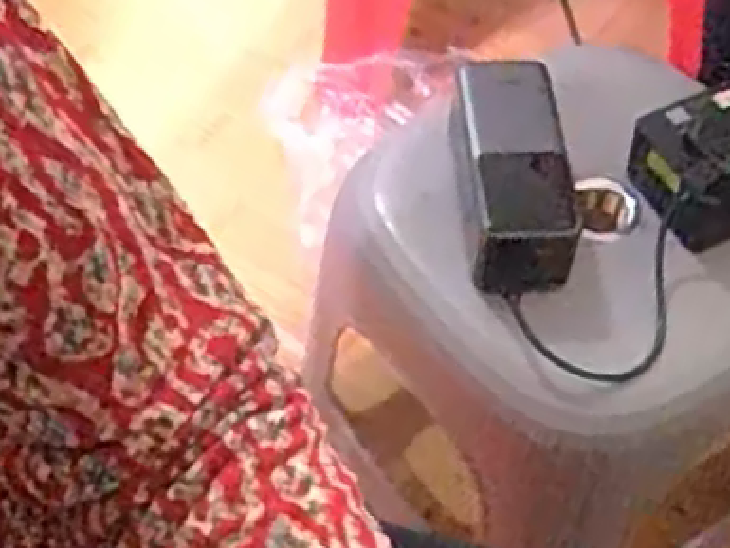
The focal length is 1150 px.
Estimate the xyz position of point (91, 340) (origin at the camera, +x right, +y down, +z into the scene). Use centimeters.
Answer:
(-6.8, 1.7, 28.6)

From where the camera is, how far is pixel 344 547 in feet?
0.956

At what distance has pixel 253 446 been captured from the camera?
30.6cm

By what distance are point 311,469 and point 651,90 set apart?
0.456 meters

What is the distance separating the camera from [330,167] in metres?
1.059

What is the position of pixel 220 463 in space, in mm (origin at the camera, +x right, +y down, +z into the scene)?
(-38, 50, 303)

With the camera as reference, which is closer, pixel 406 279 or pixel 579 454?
pixel 579 454

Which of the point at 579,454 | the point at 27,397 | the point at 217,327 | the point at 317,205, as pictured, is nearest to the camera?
the point at 27,397

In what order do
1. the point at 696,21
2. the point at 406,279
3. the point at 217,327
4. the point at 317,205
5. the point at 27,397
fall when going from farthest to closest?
1. the point at 317,205
2. the point at 696,21
3. the point at 406,279
4. the point at 217,327
5. the point at 27,397

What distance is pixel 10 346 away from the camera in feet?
0.909

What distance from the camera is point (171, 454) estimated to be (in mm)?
303

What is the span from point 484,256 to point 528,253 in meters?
0.027

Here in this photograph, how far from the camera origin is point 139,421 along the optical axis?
0.293m

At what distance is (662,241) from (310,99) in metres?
0.544

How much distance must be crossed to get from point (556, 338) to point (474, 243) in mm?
69

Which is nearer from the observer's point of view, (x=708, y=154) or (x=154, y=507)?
(x=154, y=507)

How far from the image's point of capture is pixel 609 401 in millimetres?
578

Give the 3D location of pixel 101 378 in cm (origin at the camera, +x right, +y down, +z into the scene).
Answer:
(-6.6, 2.6, 28.8)

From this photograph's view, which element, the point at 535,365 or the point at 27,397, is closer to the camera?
the point at 27,397

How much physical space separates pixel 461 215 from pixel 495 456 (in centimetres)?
13.2

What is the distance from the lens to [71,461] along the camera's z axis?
0.304 meters

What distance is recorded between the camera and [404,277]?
2.109ft

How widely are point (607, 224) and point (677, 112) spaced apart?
81 mm
